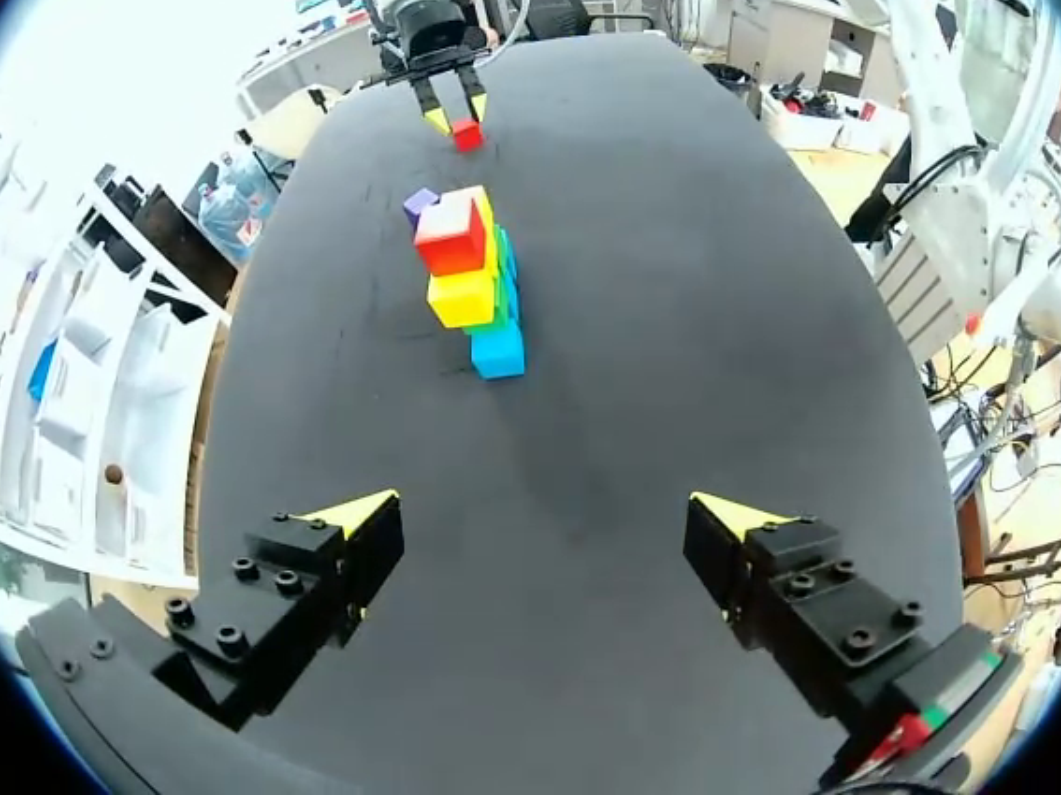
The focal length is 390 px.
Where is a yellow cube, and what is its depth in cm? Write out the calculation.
Pixel: (459, 298)
Opposite edges: (430, 304), (494, 293)
Size in pixels = sqrt((494 - 430)**2 + (304 - 293)**2) = 65 px
Actual size ~ 3.6 cm
Depth = focal length * actual size / size in pixels = 390 * 3.6 / 65 = 21.6 cm
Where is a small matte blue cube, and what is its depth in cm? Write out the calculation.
Pixel: (496, 350)
Opposite edges: (473, 355), (523, 347)
Size in pixels = sqrt((523 - 473)**2 + (355 - 347)**2) = 51 px
Actual size ~ 3.3 cm
Depth = focal length * actual size / size in pixels = 390 * 3.3 / 51 = 25.2 cm
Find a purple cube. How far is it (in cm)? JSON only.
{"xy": [421, 197], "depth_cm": 34.4}
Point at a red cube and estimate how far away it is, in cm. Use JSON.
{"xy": [451, 232], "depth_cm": 18.9}
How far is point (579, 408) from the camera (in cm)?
26.2
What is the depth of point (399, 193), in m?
0.403
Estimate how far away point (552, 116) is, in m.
0.433
